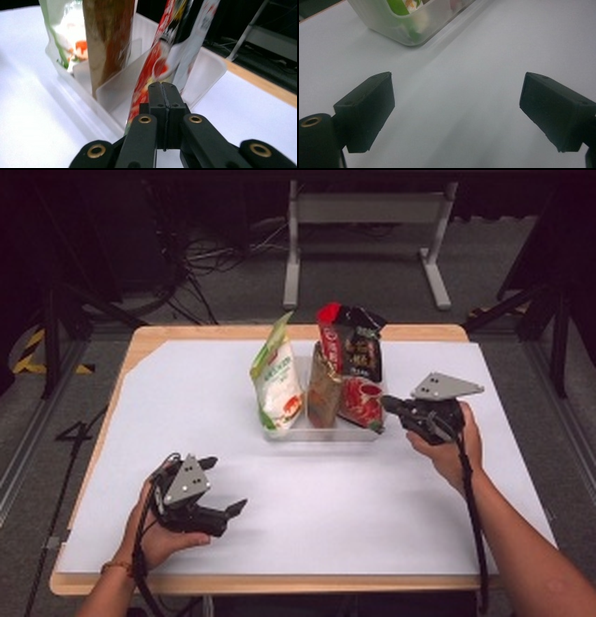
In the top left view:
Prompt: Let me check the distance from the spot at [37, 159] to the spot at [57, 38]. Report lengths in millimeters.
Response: 161

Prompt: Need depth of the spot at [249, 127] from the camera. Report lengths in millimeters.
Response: 238

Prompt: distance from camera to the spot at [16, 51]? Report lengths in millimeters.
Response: 292

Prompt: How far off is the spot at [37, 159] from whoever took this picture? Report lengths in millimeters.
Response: 172

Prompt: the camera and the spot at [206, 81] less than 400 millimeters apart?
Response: Yes

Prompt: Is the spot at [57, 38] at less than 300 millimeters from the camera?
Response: Yes

